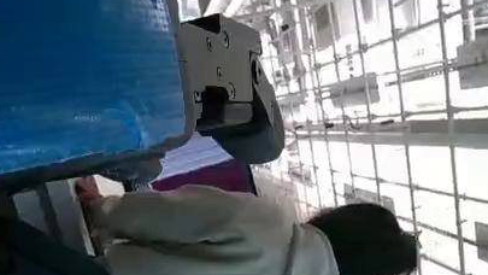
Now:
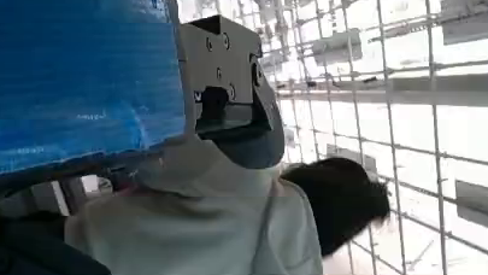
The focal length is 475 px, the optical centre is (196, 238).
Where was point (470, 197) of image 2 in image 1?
out of view
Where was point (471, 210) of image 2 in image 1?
out of view
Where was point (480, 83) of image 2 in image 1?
out of view
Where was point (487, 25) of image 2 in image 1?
out of view
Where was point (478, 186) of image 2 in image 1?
out of view
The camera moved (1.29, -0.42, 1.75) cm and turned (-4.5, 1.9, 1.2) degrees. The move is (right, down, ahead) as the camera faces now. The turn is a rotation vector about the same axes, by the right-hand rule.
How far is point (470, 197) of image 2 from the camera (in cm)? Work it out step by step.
In image 1: out of view, so can't triangulate
Depth ~ 347.9 cm
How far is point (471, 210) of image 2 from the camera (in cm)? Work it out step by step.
In image 1: out of view, so can't triangulate
Depth ~ 349.1 cm
